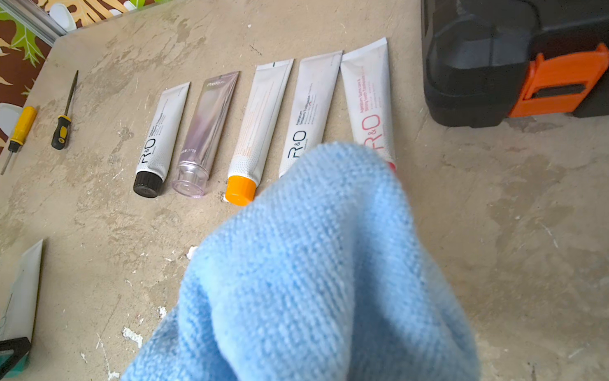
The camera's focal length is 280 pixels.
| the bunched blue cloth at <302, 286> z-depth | 6.3 centimetres |
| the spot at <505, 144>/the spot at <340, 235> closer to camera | the spot at <340, 235> |
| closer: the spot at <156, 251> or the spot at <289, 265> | the spot at <289, 265> |
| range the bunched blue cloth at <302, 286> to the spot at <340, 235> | 1.5 centimetres |
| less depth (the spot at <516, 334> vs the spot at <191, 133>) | the spot at <516, 334> |
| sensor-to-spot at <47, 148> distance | 46.6 centimetres |
